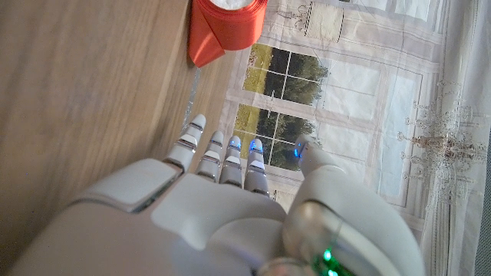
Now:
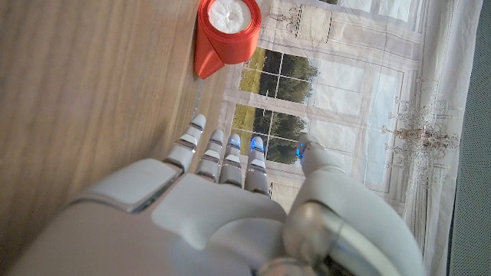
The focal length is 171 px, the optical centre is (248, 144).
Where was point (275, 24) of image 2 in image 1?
[283, 22]
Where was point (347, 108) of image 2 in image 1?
[359, 112]
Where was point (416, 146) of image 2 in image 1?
[437, 155]
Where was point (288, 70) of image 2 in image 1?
[295, 70]
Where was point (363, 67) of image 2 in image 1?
[378, 68]
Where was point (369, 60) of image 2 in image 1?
[384, 61]
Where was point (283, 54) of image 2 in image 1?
[291, 53]
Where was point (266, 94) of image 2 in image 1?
[272, 95]
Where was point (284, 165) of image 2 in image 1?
[289, 172]
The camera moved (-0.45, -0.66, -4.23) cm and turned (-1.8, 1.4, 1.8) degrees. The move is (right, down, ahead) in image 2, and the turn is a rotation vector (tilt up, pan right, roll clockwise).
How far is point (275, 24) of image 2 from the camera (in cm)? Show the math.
Match in image 1: (283, 22)
Lens distortion: small, but non-square pixels can throw off triangulation
Depth ≈ 59.0 cm
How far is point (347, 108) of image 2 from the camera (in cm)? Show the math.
Match in image 1: (359, 112)
Lens distortion: small
Corrected for the turn = (359, 112) rotated by (1.8, -1.4, -1.8) degrees = (353, 104)
Disparity in x = 353 - 347 = 6 px, too small to triangulate
Depth ≈ 58.2 cm
